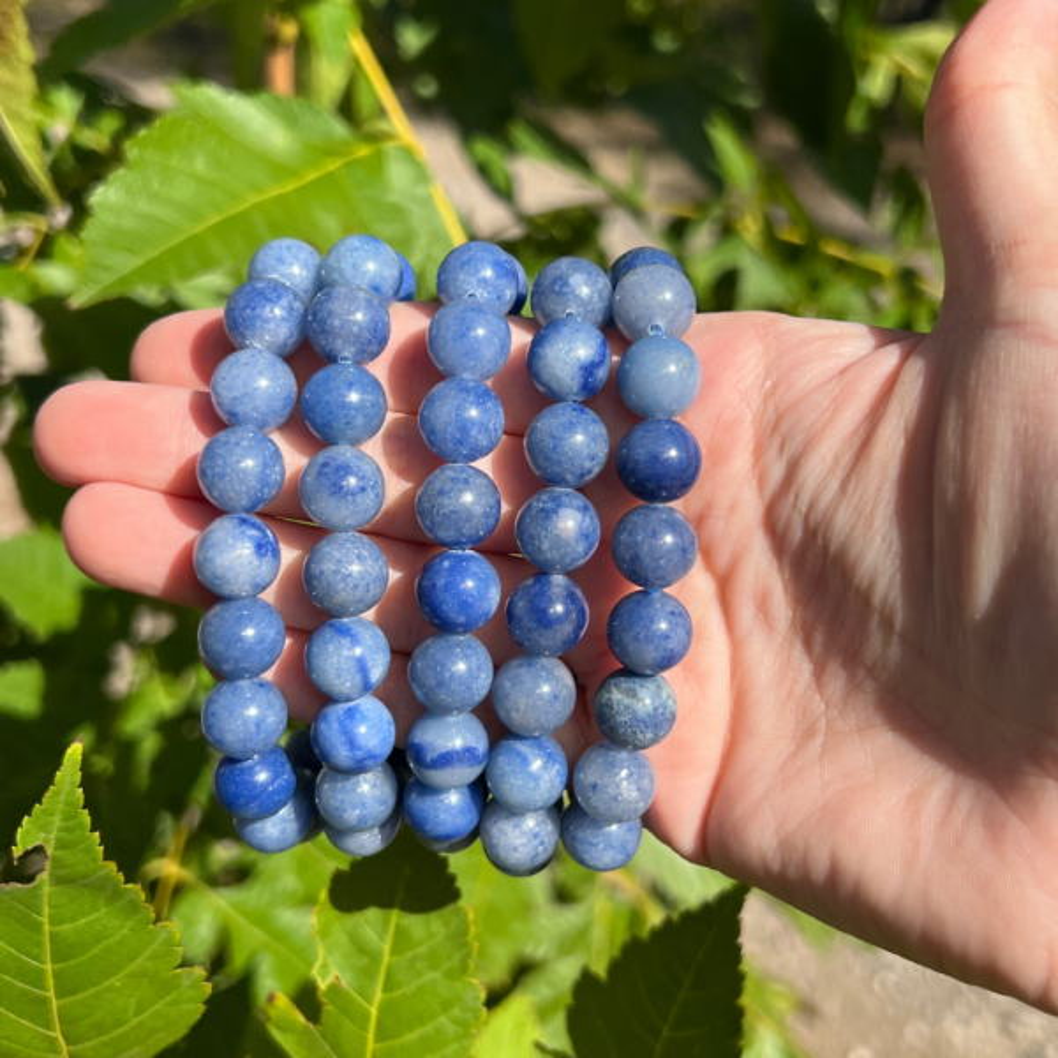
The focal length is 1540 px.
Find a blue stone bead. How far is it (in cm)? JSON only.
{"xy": [655, 302], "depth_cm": 18.7}
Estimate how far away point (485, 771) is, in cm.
18.4
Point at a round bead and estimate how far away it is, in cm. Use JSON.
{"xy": [240, 469], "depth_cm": 17.9}
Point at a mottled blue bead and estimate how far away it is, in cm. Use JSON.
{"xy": [348, 658], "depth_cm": 17.9}
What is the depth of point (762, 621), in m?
0.19
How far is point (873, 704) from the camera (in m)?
0.18
